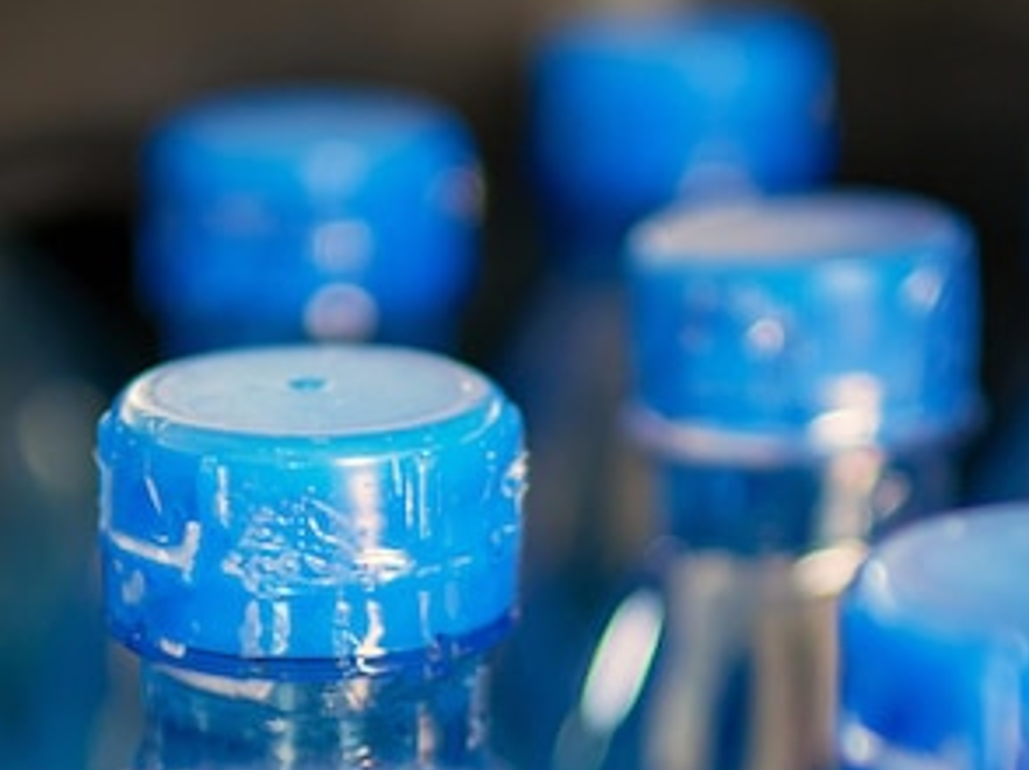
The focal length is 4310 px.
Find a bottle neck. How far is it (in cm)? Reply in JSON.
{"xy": [316, 729], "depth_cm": 30.0}
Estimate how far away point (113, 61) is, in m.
0.46
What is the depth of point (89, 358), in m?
0.47
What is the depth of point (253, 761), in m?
0.30
